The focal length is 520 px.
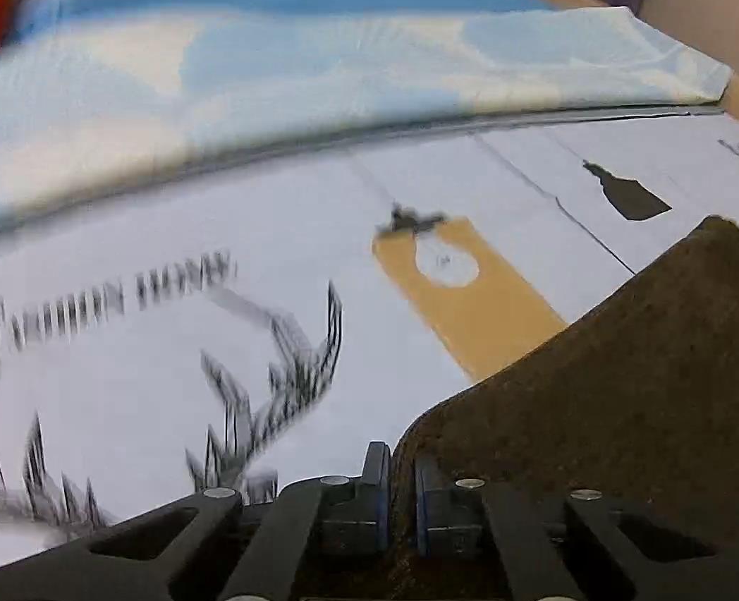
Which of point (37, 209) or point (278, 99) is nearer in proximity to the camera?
point (37, 209)

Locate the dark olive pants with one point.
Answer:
(690, 368)

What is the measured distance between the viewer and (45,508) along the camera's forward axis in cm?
13.9

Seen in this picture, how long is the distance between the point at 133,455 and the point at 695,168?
1.456 ft

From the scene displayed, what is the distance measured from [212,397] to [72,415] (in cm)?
5.4

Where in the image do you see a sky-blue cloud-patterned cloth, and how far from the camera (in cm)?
[266,65], 39.2 cm

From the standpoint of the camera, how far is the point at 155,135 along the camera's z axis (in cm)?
29.8

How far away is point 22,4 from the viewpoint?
19.36 inches

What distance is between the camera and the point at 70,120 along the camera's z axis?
1.014 ft

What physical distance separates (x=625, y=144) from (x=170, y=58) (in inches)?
15.18

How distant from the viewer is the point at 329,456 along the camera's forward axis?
16.7cm

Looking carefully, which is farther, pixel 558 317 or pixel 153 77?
pixel 153 77

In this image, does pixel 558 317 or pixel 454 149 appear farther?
pixel 454 149

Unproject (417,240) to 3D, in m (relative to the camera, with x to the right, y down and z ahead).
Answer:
(0.023, -0.029, 0.251)

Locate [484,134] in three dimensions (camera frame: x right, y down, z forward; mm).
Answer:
(78, -116, 348)

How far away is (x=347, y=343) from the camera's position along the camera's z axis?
7.94 inches

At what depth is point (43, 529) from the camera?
0.134 m

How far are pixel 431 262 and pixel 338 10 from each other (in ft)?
1.466

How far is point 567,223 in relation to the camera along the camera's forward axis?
0.918 ft
